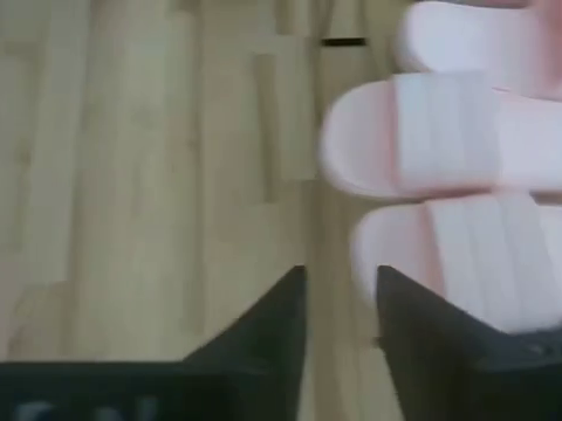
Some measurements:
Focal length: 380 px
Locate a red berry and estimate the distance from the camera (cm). Not in this picture
Locate any slides and estimate the distance from the camera (cm). (472, 133), 25 centimetres
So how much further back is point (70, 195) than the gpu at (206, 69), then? No gpu visible
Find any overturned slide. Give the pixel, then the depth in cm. No overturned slide visible
